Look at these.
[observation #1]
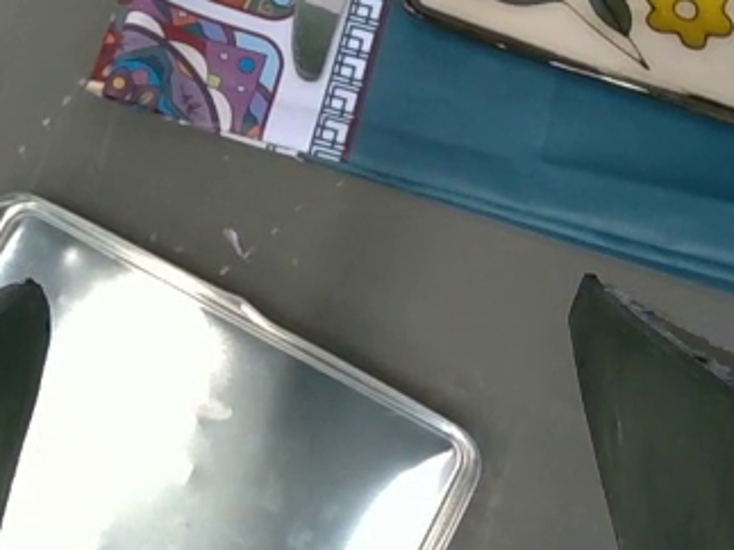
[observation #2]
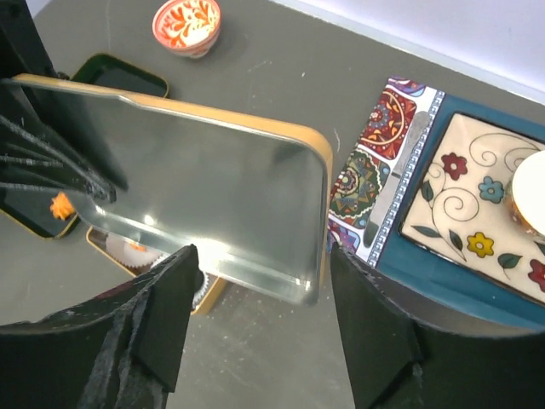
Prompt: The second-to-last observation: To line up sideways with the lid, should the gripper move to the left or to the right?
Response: left

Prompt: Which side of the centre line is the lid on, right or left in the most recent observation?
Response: right

